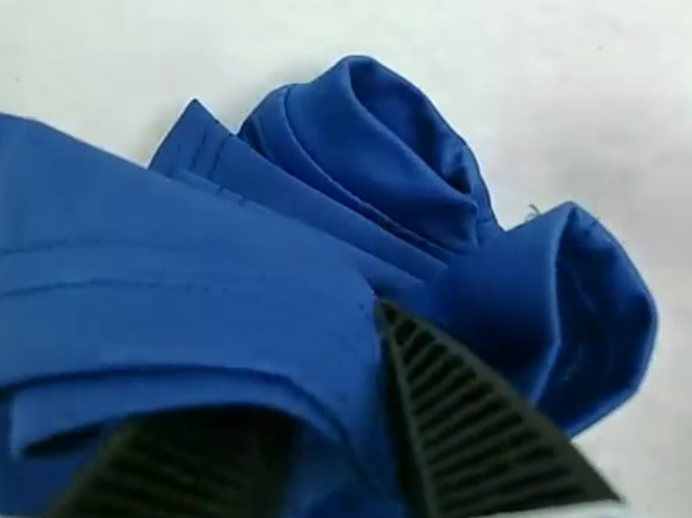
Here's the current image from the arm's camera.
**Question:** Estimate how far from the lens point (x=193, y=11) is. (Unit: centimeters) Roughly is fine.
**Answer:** Somewhere near 19 cm.

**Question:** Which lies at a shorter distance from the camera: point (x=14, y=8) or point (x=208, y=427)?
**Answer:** Point (x=208, y=427), by the look of it.

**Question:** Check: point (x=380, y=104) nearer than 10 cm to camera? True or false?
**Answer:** False.

